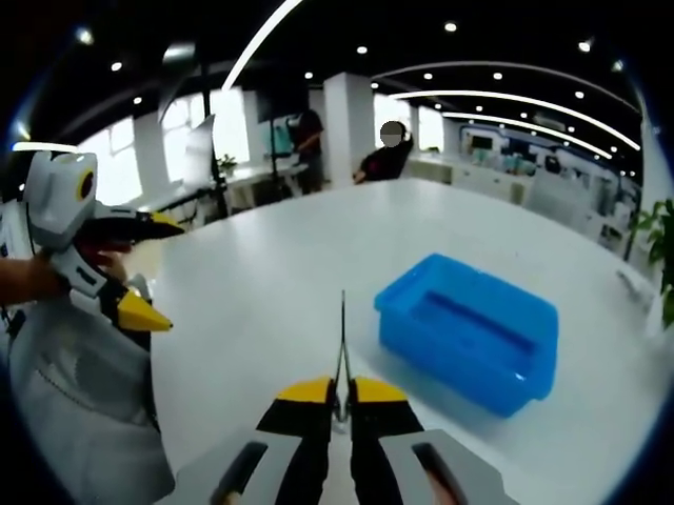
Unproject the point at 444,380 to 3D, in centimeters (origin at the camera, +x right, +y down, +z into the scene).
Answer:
(9.0, 9.7, 16.0)

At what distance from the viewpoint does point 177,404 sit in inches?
5.53

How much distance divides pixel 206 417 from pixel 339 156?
13.789ft

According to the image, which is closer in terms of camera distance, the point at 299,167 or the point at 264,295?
the point at 264,295

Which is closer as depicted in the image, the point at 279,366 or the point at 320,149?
the point at 279,366

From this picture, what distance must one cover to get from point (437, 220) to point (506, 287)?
1.162 ft

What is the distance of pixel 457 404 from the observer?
14.3cm

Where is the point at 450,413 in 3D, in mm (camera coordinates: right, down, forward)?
(90, 119, 137)

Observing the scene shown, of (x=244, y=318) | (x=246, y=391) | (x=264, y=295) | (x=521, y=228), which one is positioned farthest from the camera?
(x=521, y=228)

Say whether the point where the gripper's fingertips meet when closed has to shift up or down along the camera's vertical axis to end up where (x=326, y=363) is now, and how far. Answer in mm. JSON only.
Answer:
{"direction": "down", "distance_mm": 27}

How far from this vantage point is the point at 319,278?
1.049ft

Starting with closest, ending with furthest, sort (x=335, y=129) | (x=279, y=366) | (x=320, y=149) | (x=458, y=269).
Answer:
(x=279, y=366), (x=458, y=269), (x=320, y=149), (x=335, y=129)

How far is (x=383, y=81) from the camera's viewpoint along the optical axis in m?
3.267

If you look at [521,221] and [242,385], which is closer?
[242,385]

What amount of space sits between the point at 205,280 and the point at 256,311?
14.2 cm

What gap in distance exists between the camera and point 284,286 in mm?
304

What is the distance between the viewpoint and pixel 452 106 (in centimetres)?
402.3

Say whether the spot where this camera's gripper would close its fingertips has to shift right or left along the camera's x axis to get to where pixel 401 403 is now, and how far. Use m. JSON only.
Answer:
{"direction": "right", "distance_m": 0.020}

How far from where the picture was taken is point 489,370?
12.0 centimetres

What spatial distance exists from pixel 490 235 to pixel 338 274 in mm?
378

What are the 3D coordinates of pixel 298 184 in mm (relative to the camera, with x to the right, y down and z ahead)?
(-473, -951, 2394)

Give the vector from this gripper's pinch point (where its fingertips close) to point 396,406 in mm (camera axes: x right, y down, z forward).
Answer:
(18, -9, -54)

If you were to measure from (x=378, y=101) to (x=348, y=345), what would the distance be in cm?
537.6

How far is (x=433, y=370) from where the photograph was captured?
0.548ft

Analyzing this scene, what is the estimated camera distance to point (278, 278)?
12.72 inches

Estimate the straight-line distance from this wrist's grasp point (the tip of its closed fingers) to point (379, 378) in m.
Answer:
0.070

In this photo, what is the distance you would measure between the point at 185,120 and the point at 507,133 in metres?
6.413
